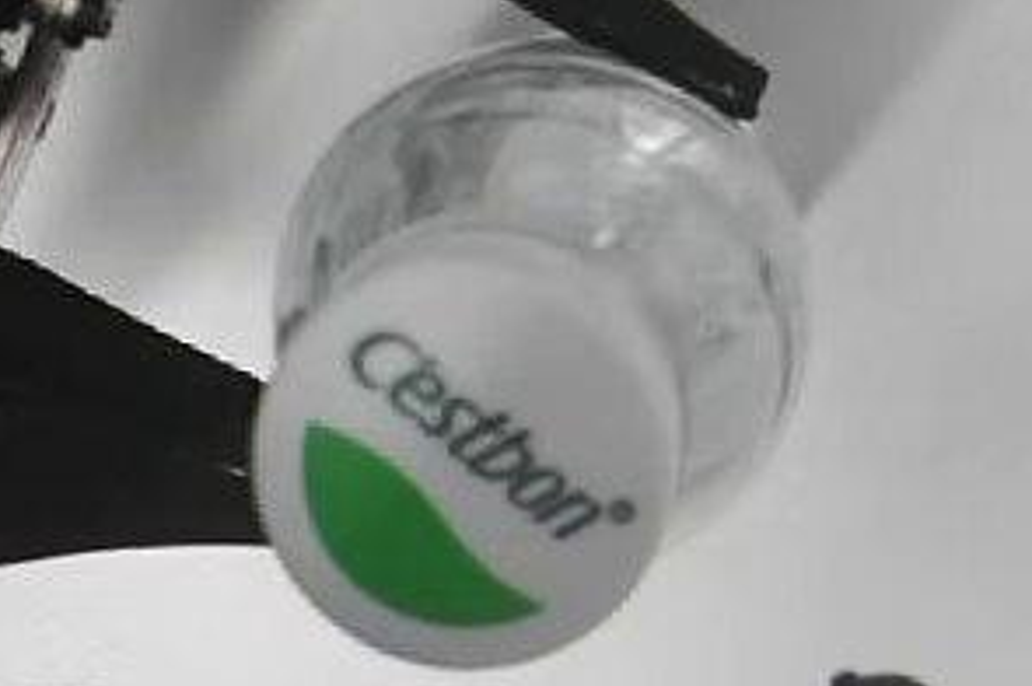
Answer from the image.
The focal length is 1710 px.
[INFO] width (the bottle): 2.2 inches
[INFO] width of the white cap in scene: 1.3 inches
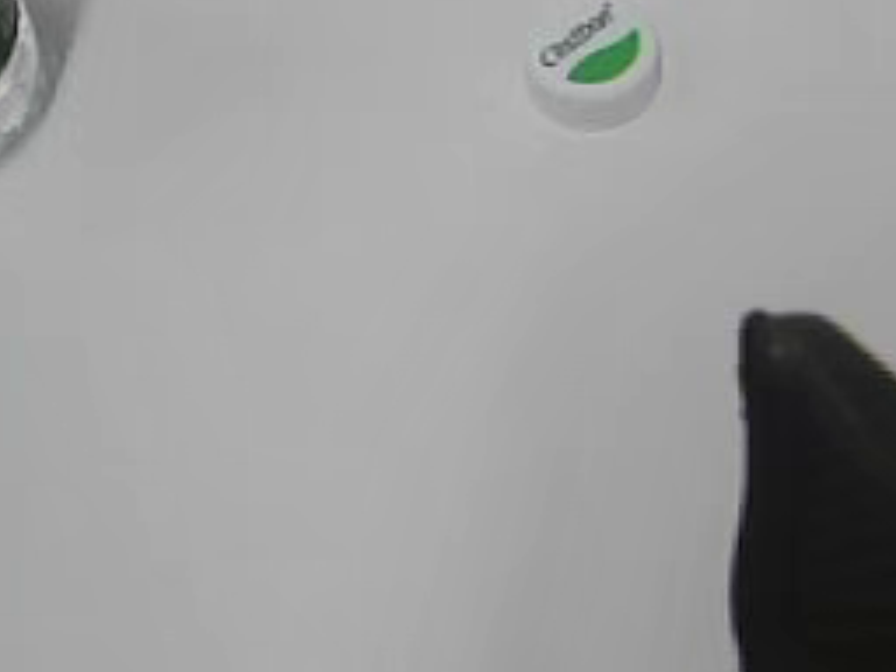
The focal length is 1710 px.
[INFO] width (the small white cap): 1.1 inches
